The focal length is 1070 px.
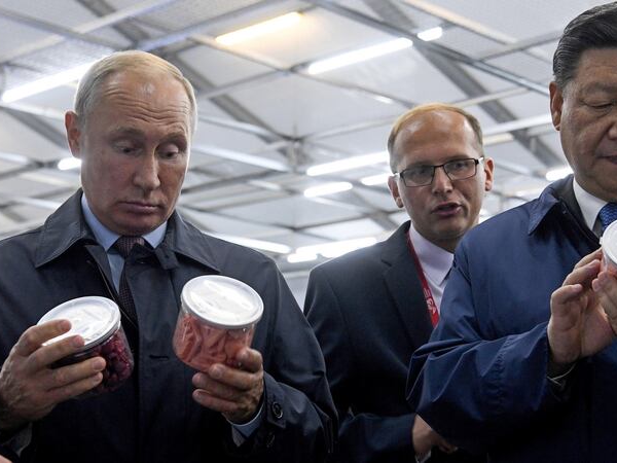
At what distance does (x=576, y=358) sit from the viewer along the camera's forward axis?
5.40 feet

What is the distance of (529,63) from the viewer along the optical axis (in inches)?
301

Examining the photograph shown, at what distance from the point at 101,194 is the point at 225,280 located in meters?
0.34

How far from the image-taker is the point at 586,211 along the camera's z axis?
1.86 meters

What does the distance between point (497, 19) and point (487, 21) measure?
0.07 metres

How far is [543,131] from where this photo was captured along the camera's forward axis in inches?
386

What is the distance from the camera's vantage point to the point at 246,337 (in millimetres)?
1808

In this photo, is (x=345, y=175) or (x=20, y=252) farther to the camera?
(x=345, y=175)

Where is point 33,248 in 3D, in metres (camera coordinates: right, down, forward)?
(-0.52, 0.03, 2.06)

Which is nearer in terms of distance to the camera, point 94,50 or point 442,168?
point 442,168

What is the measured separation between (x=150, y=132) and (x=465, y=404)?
82cm

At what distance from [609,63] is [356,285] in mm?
980

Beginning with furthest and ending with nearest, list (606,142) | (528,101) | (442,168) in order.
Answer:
(528,101) → (442,168) → (606,142)

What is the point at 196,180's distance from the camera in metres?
11.5

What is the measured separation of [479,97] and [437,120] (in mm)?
5817

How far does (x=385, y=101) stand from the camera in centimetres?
860

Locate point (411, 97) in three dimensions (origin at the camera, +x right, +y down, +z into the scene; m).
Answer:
(0.83, -1.08, 8.62)

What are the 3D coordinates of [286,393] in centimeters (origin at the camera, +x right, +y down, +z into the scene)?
(-4, 30, 200)

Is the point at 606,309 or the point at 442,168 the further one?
the point at 442,168

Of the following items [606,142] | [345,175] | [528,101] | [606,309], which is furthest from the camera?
[345,175]

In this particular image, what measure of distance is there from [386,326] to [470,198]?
1.46 feet

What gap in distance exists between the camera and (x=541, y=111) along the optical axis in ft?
29.7

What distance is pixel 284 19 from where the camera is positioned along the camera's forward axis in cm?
748
